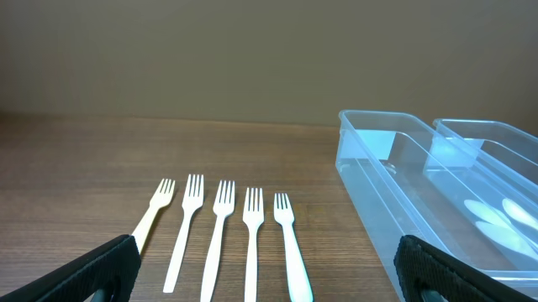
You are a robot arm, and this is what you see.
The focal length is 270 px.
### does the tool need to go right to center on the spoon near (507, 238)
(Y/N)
Y

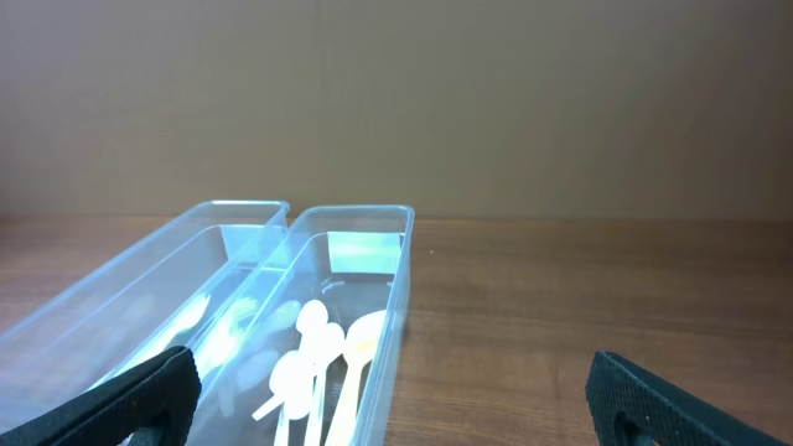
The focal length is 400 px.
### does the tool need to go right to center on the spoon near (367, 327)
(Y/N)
N

